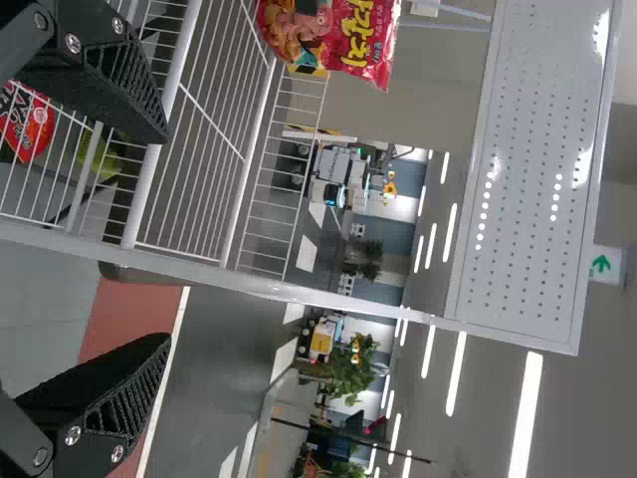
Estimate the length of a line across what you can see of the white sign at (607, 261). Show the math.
Real size ≈ 23.3 cm
Endpoints: (605, 283), (609, 246)
Size in pixels = √((609 - 605)² + (283 - 246)²) = 37 px
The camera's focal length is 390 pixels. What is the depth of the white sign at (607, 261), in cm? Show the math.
Distance = focal length · real size / size in pixels = 390 · 23.3 / 37 = 245.6 cm
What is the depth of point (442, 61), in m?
1.690
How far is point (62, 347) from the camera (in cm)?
167.1
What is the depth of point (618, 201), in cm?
234.3
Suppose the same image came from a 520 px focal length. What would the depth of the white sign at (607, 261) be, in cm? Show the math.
Distance = focal length · real size / size in pixels = 520 · 23.3 / 37 = 327.5 cm
